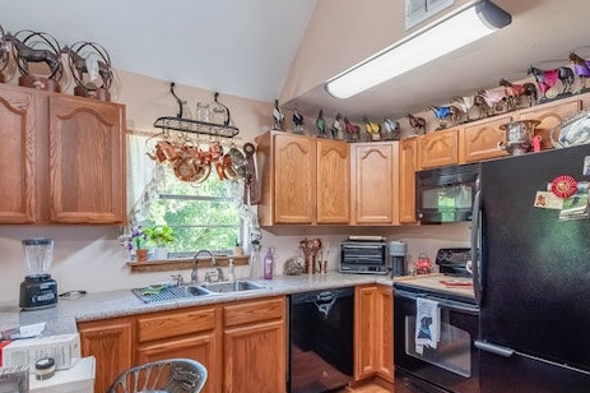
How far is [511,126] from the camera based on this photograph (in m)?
2.28

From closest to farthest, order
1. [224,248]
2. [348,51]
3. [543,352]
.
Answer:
[543,352] < [348,51] < [224,248]

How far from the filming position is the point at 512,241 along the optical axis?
6.00ft

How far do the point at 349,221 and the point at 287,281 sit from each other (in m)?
0.86

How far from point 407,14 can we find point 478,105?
1091 mm

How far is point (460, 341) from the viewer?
2.15 meters

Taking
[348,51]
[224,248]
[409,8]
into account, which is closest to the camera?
[409,8]

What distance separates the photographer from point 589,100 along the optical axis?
2.09 meters

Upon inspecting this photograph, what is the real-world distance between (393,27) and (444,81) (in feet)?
2.48

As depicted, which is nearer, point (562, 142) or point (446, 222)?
point (562, 142)

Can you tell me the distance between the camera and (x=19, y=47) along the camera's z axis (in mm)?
2106

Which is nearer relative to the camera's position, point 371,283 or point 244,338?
point 244,338

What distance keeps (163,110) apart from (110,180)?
784 mm

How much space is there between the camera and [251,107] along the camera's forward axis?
3083 millimetres

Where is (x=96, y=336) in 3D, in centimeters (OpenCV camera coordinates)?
(-107, 76, 180)

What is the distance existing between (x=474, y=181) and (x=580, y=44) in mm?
993

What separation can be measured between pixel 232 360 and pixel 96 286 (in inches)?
43.1

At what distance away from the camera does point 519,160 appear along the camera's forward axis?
1.84m

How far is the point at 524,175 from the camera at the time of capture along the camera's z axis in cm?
180

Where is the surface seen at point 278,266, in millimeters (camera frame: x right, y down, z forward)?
(-153, 659, 3143)

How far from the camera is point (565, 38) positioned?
6.89 feet

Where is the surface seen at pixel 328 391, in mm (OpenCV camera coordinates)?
(265, 1556, 2593)

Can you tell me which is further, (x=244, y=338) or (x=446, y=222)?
(x=446, y=222)
